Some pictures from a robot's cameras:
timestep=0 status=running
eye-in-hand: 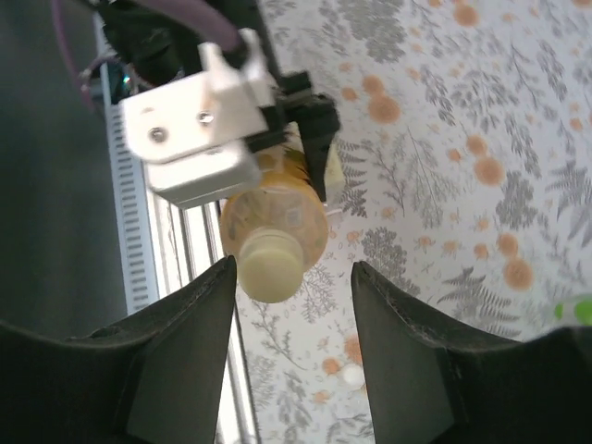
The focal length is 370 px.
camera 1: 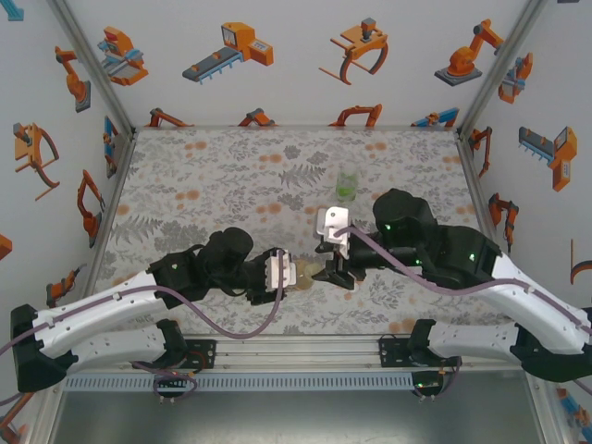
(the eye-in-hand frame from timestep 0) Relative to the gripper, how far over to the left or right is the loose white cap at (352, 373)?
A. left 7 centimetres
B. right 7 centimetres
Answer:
B
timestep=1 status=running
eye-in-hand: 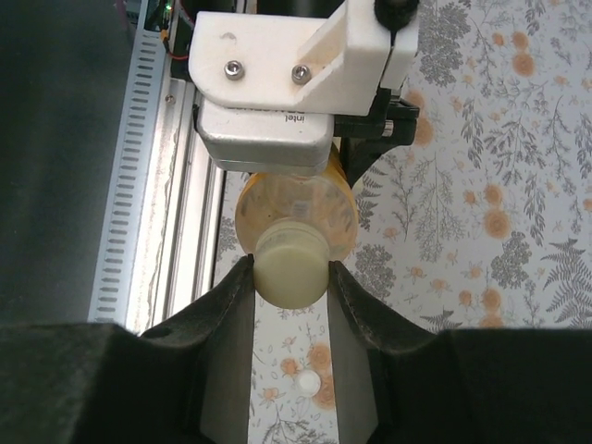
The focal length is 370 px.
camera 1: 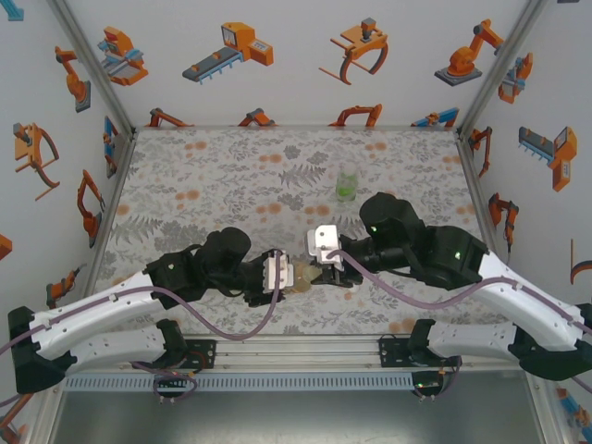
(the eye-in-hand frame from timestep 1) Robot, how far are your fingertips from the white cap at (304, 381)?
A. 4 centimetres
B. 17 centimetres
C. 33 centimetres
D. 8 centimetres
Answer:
C
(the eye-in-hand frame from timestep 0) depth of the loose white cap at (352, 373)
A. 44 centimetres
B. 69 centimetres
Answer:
A
